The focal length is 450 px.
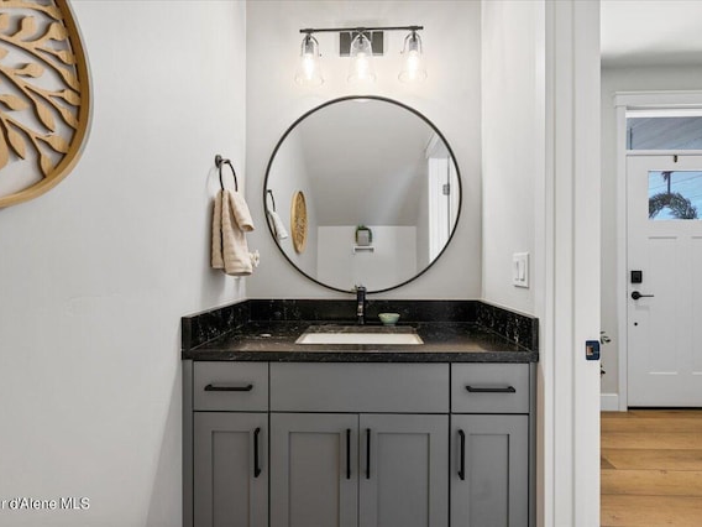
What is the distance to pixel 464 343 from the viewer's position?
1.62 m

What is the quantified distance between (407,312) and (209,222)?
3.32ft

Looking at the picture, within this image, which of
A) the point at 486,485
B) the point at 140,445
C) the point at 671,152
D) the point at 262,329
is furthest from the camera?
the point at 671,152

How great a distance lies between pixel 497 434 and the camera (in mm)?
1434

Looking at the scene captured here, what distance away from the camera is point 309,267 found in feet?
7.28

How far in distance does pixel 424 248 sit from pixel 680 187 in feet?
8.58

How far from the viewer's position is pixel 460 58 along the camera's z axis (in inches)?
85.5

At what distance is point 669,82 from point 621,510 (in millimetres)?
3139

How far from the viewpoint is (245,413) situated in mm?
1483

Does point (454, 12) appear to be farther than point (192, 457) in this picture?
Yes

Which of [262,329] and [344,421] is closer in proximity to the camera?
[344,421]

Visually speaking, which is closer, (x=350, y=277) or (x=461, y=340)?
(x=461, y=340)

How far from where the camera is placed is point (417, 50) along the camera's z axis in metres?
2.07

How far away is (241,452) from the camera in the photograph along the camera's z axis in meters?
1.48

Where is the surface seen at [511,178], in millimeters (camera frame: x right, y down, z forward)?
(608, -321, 1692)

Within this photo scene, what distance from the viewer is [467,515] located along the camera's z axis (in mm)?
1439

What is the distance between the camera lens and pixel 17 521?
2.80 feet

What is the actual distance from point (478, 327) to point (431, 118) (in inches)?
40.5

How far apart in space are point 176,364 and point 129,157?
664mm

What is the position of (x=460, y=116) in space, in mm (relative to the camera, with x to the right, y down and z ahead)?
(534, -713, 2175)

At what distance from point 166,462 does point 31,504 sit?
513 millimetres

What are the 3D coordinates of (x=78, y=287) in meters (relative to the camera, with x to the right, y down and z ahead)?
(-0.59, 0.05, 0.98)

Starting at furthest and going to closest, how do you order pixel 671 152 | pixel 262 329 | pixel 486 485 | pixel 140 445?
pixel 671 152
pixel 262 329
pixel 486 485
pixel 140 445
